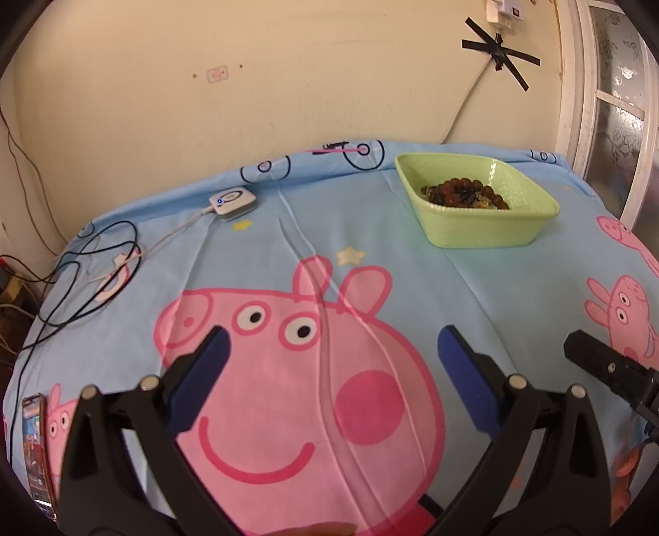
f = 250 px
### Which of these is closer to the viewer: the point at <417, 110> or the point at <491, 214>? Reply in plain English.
It's the point at <491, 214>.

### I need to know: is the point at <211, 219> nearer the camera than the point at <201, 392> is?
no

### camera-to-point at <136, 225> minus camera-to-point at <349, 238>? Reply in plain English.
The gap is 0.098 meters.

